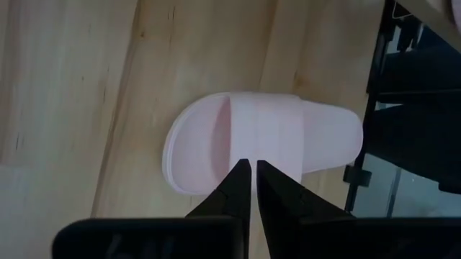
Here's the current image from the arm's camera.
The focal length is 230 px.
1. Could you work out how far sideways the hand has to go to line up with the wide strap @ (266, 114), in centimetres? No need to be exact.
right by 2
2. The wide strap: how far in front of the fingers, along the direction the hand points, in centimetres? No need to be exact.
10
